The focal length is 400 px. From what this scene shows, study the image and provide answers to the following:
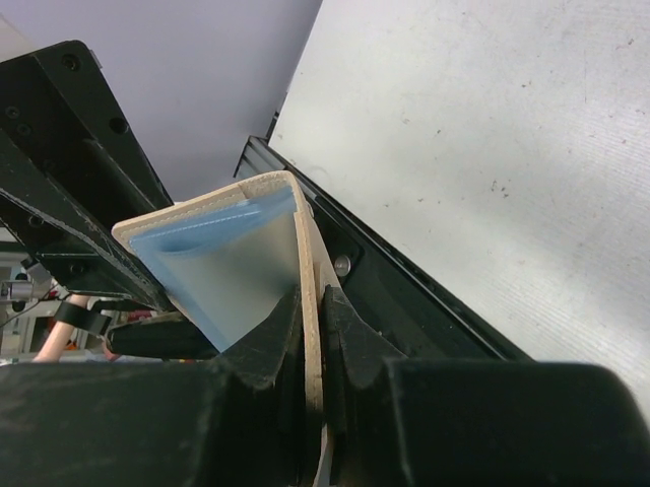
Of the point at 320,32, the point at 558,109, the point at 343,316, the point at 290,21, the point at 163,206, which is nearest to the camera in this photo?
the point at 343,316

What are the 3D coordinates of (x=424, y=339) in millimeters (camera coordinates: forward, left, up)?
(445, -113, -108)

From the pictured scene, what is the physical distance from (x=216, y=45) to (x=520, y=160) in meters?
0.526

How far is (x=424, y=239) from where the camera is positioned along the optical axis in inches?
18.03

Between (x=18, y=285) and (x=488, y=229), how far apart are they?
2.920 ft

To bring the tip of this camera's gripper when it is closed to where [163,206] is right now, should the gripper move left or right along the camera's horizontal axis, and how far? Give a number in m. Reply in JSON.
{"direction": "left", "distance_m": 0.068}

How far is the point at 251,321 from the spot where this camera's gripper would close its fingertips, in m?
0.030

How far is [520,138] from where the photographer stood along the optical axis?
38.4 cm

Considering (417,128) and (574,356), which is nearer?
(574,356)

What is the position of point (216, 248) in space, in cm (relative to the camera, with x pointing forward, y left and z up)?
(14.7, 3.9, -0.2)

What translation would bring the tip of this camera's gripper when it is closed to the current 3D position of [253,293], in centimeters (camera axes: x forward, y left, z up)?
(0.4, 2.4, -0.1)

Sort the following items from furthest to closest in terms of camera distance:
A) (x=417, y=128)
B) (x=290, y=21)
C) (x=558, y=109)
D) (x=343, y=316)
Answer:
(x=290, y=21)
(x=417, y=128)
(x=558, y=109)
(x=343, y=316)

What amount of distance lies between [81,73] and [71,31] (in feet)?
1.635

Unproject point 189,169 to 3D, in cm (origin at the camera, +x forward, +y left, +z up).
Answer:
(76.1, 25.4, 13.8)

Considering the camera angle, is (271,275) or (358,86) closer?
(271,275)

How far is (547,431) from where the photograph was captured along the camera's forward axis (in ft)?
0.100

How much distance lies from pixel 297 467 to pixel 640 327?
0.329m

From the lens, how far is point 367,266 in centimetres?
51.9

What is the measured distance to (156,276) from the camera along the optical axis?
157 mm

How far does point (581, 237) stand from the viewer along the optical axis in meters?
0.336

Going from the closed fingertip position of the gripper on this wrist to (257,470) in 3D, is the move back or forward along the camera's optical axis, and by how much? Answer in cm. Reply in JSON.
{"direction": "back", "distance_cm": 9.3}

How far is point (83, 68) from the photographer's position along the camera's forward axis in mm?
181

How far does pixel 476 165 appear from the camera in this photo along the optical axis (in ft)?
1.367

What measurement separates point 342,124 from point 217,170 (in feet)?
1.042

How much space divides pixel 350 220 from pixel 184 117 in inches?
14.68

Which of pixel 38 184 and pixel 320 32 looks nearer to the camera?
pixel 38 184

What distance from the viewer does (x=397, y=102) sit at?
0.506 m
